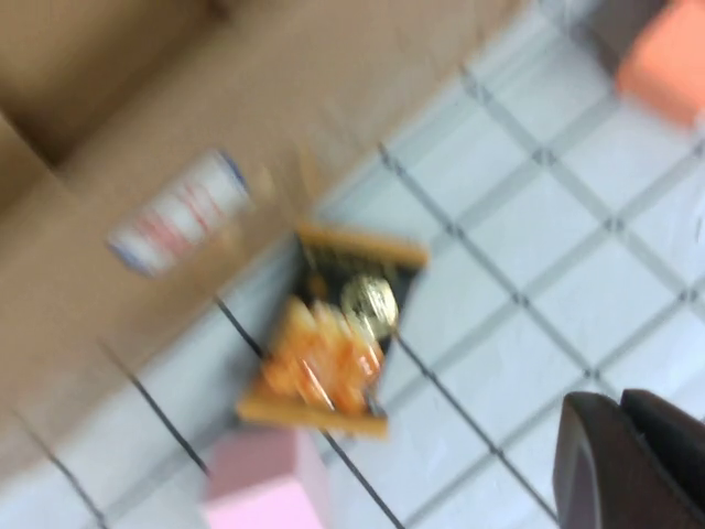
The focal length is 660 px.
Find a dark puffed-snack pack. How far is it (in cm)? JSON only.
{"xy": [324, 363], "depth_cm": 26.1}
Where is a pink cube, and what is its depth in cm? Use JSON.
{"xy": [268, 482], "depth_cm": 23.4}
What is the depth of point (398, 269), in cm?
27.3
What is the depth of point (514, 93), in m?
0.290
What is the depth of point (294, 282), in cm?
28.8
